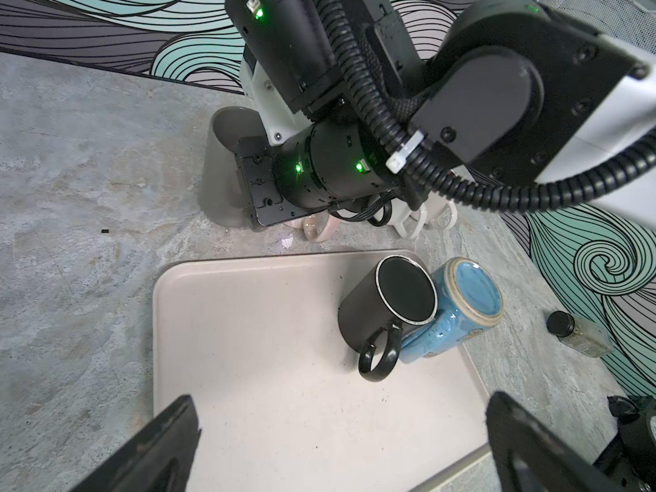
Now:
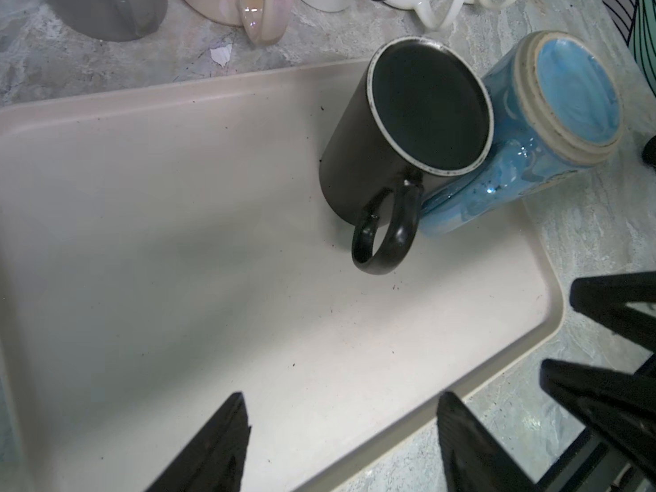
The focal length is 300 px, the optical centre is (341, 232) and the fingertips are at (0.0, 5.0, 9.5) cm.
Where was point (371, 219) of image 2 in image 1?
[371, 347]
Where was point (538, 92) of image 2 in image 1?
[456, 287]
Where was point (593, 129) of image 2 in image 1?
[486, 308]
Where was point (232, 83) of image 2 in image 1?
[293, 260]
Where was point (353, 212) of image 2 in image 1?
[358, 343]
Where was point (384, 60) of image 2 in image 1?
[384, 264]
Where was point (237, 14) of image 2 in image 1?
[300, 225]
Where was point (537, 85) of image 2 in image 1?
[456, 284]
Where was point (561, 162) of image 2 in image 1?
[473, 323]
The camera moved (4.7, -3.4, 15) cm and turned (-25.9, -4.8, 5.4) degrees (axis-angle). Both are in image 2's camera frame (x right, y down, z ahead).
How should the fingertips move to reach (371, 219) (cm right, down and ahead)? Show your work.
Same point in image 1: (371, 347)
Lens distortion: small
Corrected for the turn = (371, 347) rotated by (25.9, 4.8, -5.4) degrees = (398, 202)
Parallax in x = 398 − 371 = 27 px
Pixels from centre = 398 − 341 = 57 px
Depth = (focal length × move right − pixels from centre × move ahead) / parallax = (300 × 4.7 − 57 × 15) / 27 = (1410 − 855) / 27 = 555 / 27 = 20.6 cm
Right of the camera = (x − centre x) × depth / focal length = (371 − 341) × 20.6 / 300 = 2.1 cm
Down from the camera = (y − centre y) × depth / focal length = (219 − 232) × 20.6 / 300 = -0.9 cm
From the fingertips = (right, down, depth) − fingertips = (2.1, -0.9, 20.6) − (0.0, 5.0, 9.5) = (2.1, -5.9, 11.1) cm
Is that point where the fingertips would close? no
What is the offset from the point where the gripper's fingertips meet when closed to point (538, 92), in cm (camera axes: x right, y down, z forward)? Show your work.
Same point in image 1: (456, 287)
Lens distortion: small
Corrected for the turn = (456, 287) rotated by (25.9, 4.8, -5.4) degrees = (488, 135)
Parallax in x = 488 − 538 = -50 px
Pixels from centre = 488 − 341 = 147 px
Depth = (focal length × move right − pixels from centre × move ahead) / parallax = (300 × 4.7 − 147 × 15) / (-50) = (1410 − 2205) / (-50) = -795 / (-50) = 15.9 cm
Right of the camera ≈ 10.5 cm
Down from the camera ≈ -7.0 cm
From the fingertips = (right, down, depth) − fingertips = (10.5, -7.0, 15.9) − (0.0, 5.0, 9.5) = (10.5, -12.0, 6.4) cm
Is that point where the fingertips would close? no
